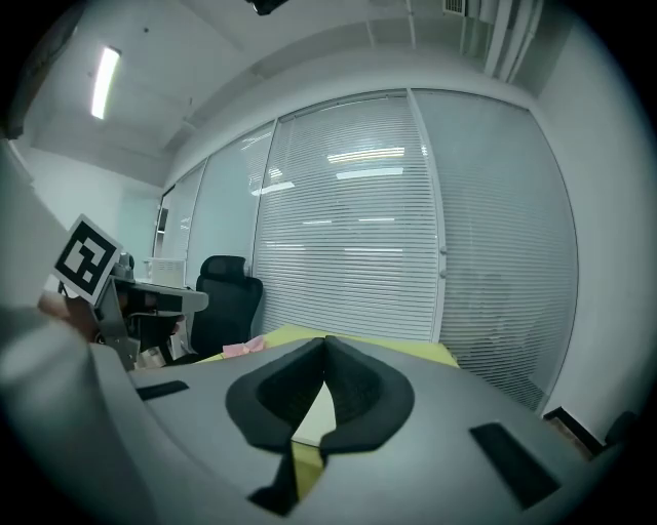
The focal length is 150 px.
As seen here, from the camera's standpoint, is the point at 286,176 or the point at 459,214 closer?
the point at 459,214

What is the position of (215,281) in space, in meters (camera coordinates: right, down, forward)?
(-0.734, 0.143, 0.857)

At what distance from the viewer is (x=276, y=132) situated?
1055mm

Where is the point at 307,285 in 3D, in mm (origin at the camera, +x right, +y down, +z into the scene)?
(-120, 142, 819)

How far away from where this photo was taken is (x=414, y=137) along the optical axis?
0.69 meters

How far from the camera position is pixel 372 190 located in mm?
753

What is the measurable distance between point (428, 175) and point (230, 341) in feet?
4.72

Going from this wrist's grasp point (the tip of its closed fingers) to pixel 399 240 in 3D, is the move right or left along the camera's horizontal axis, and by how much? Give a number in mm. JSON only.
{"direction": "right", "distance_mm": 336}

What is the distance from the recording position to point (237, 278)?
85.0 cm

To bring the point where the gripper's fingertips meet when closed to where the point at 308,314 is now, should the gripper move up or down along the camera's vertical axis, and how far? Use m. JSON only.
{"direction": "down", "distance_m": 0.243}

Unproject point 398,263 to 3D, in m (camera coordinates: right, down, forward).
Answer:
(0.319, 0.018, 0.680)

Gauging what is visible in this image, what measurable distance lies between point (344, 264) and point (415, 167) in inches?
25.06

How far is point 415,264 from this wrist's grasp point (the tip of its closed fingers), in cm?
67.9

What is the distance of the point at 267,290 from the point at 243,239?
0.41 m

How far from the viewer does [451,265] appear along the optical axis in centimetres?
60.7

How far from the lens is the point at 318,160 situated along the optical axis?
0.88 metres

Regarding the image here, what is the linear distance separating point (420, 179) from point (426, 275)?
0.48m

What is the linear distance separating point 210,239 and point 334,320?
1.23m

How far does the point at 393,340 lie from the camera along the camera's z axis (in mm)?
624

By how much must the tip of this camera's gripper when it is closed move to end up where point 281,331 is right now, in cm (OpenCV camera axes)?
(-22.6, 30.0, 58.9)

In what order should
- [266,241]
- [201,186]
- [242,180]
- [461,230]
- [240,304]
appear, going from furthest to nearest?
[201,186] > [242,180] > [266,241] > [240,304] > [461,230]

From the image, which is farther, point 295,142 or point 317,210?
point 295,142

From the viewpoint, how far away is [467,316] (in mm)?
556

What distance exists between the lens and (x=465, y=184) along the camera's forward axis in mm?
597

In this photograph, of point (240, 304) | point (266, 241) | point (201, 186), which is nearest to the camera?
point (240, 304)

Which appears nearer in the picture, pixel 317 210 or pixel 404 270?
pixel 404 270

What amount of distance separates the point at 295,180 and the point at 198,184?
4.745 feet
